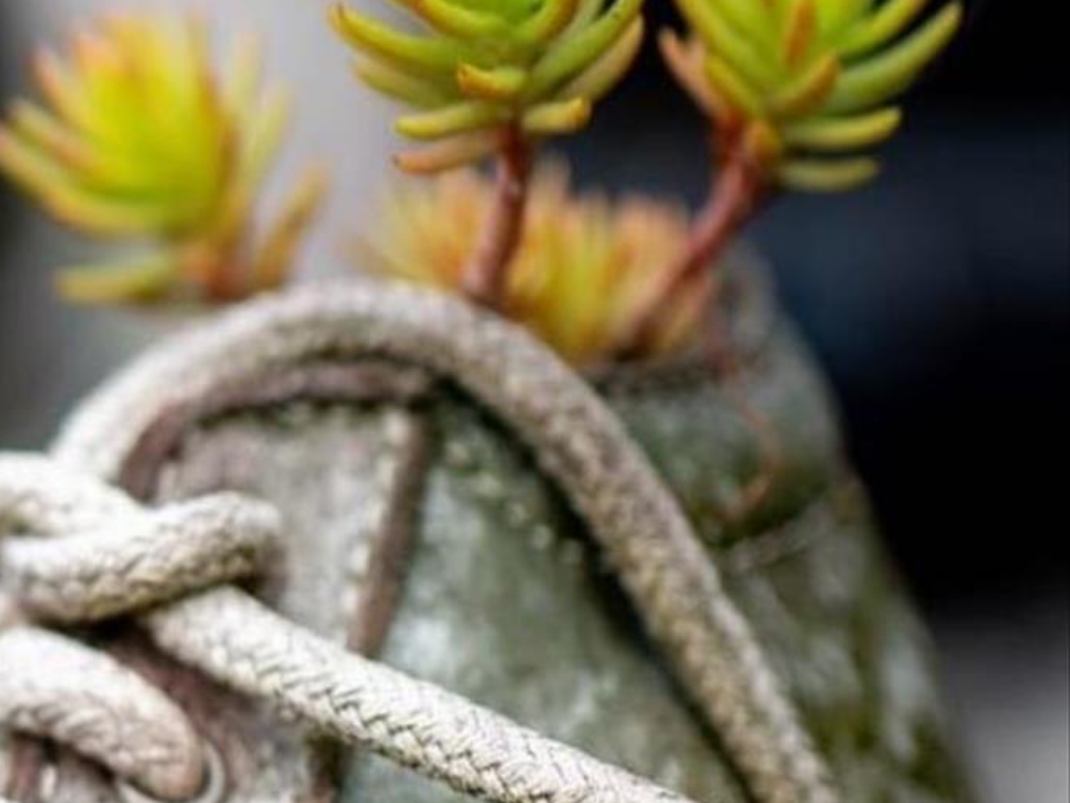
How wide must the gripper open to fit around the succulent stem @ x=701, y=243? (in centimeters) 0.3 cm
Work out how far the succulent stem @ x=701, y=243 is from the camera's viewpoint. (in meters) 0.363 m
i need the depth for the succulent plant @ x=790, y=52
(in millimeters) 343 mm
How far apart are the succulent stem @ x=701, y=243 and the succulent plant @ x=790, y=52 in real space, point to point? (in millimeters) 23 mm
